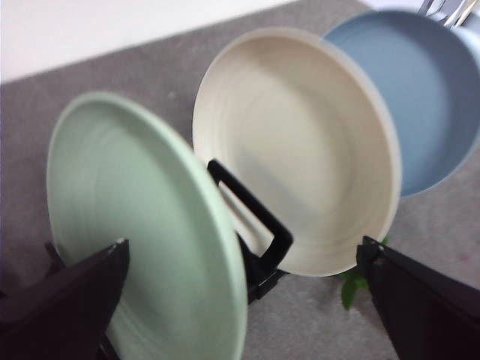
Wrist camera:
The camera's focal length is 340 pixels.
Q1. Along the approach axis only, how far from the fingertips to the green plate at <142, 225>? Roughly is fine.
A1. 8 centimeters

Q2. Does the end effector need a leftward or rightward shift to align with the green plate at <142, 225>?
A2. left

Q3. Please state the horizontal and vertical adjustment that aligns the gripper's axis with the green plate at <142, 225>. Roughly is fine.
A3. left by 7 centimeters, down by 3 centimeters

